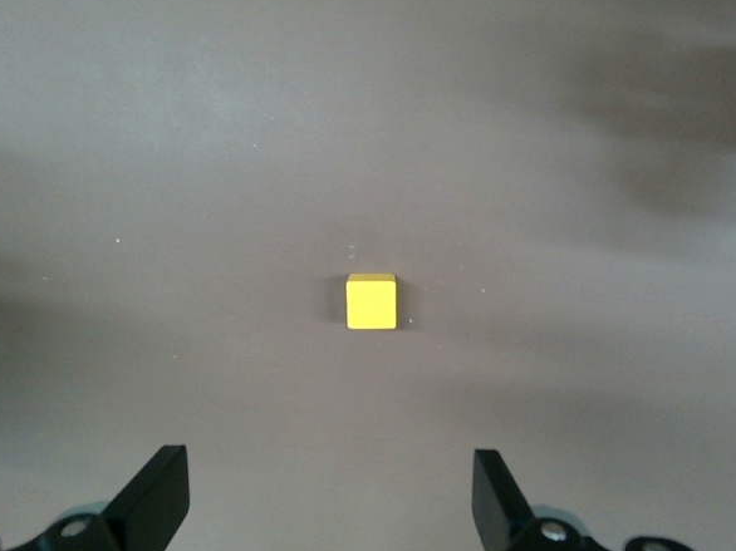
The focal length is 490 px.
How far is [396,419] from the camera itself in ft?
1.856

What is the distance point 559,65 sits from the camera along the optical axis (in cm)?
49.0

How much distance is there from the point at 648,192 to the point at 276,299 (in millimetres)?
414

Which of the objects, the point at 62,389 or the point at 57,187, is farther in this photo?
the point at 62,389

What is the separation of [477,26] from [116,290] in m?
0.489

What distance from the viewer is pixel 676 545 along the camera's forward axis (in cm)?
9.7

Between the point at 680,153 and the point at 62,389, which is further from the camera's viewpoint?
the point at 62,389

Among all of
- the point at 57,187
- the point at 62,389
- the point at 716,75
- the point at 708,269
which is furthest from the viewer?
the point at 62,389

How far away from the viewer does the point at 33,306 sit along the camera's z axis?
0.573m

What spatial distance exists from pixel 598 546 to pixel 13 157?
658mm

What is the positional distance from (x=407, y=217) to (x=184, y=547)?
50.8 centimetres

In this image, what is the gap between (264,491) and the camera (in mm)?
593

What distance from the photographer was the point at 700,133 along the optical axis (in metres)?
0.491

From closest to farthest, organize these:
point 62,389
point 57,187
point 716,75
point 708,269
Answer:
1. point 716,75
2. point 708,269
3. point 57,187
4. point 62,389

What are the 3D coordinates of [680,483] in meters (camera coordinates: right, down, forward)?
(0.363, 0.242, 0.555)

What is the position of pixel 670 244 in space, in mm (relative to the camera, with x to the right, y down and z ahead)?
(320, -33, 511)

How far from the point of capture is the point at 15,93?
0.532 meters

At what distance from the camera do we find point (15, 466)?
61.2cm

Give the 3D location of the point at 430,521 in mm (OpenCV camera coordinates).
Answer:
(76, 301, 585)

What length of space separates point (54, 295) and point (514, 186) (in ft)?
1.772

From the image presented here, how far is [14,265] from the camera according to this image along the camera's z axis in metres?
0.566

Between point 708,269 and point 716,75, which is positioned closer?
point 716,75

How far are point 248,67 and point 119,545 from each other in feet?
1.617
